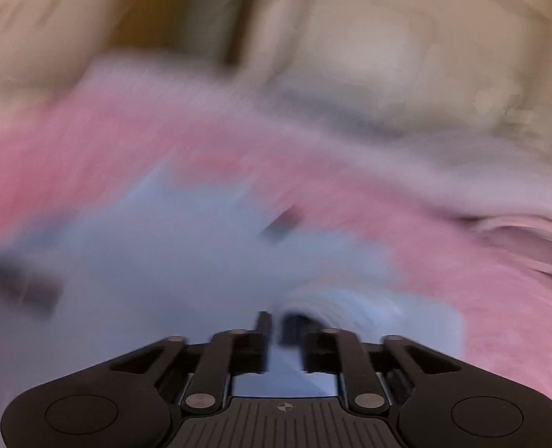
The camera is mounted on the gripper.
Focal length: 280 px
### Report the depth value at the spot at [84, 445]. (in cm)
Around 3.5 cm

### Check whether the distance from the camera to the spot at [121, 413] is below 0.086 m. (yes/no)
Yes

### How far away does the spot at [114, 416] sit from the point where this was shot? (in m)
Around 0.047 m

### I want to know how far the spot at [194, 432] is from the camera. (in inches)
Around 1.9 in

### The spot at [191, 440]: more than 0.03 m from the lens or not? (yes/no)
Yes

